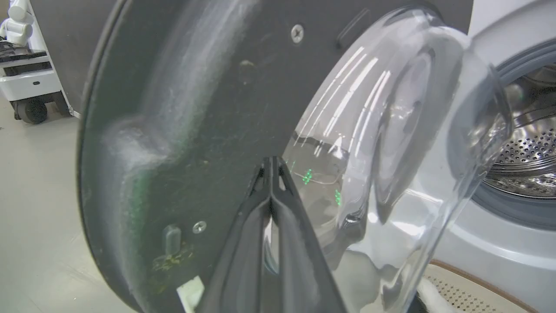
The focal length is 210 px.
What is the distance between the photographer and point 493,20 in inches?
11.62

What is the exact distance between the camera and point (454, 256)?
1.542ft

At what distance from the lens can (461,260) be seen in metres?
0.463

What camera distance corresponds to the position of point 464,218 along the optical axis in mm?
442

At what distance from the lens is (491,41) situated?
316mm

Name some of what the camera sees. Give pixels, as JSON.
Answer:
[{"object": "washing machine door", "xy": [196, 108]}]

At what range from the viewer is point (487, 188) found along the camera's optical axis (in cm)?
40.9

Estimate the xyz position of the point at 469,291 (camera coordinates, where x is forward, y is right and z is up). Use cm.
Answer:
(45.9, 44.8, -32.2)

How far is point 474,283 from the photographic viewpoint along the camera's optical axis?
0.450 meters

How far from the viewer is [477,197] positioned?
414mm
